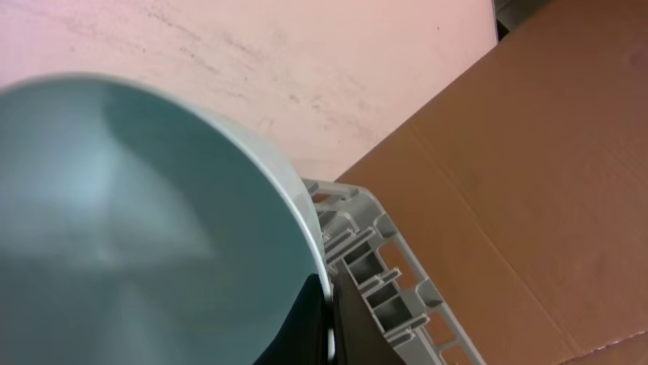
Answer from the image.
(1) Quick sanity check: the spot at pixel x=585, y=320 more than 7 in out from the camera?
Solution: Yes.
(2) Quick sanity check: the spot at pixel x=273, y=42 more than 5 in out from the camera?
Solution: Yes.
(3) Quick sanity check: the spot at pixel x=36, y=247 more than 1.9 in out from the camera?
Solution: Yes.
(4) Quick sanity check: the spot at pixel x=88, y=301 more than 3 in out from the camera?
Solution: Yes.
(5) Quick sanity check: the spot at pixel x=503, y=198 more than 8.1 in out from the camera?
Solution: Yes.
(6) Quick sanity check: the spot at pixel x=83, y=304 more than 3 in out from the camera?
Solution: Yes.
